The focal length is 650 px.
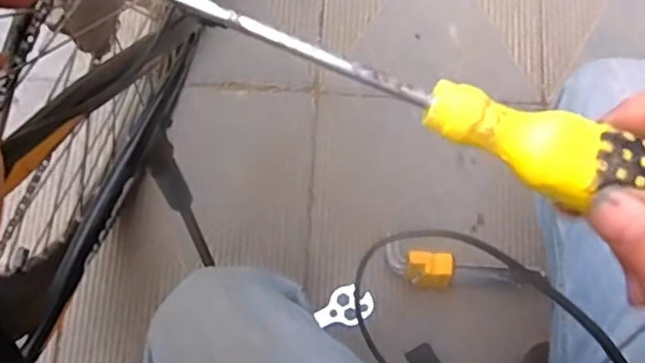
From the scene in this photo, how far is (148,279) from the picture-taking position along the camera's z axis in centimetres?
79.1

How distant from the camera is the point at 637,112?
20.1 centimetres

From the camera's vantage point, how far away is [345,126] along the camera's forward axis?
82.5 cm

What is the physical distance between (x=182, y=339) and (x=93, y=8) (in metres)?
0.29

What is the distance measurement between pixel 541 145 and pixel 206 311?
0.41 metres

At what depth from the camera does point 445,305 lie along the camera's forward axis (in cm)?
75.2

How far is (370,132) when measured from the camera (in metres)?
0.82

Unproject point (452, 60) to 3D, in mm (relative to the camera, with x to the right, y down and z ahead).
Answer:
(174, -162, 864)

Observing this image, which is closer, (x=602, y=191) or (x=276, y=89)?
(x=602, y=191)

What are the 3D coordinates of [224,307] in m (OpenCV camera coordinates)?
(-0.083, 0.107, 0.548)

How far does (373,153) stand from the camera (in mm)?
819

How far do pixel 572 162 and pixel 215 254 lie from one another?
2.057 ft

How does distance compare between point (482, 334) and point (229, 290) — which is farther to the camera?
point (482, 334)

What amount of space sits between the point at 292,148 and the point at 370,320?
0.767 feet

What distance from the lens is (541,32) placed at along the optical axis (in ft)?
2.87

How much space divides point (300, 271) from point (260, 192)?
110 mm

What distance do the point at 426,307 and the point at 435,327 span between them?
2.5 centimetres

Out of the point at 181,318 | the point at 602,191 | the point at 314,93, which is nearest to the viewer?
the point at 602,191

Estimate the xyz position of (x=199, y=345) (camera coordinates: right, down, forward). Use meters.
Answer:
(-0.103, 0.137, 0.540)

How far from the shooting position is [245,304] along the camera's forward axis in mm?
557

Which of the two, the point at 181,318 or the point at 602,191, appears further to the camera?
the point at 181,318

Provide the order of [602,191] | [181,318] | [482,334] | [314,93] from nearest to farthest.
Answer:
1. [602,191]
2. [181,318]
3. [482,334]
4. [314,93]

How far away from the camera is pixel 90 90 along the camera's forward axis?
1.218 ft
